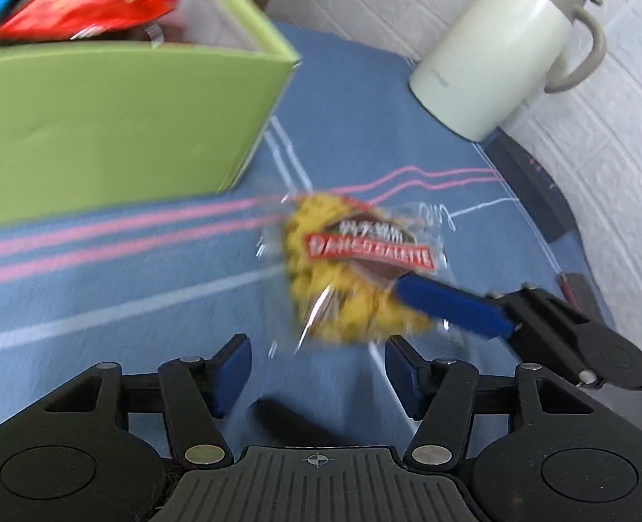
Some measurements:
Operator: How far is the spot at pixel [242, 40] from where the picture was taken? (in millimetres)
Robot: 169 mm
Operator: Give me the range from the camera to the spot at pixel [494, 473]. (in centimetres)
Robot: 5.4 cm
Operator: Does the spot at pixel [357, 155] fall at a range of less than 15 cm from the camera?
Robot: no
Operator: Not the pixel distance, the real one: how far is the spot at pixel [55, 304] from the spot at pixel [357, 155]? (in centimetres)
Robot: 24.0 cm
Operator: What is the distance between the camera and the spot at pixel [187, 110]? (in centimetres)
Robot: 14.6 cm
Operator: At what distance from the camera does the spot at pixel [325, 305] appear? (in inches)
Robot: 7.3 in
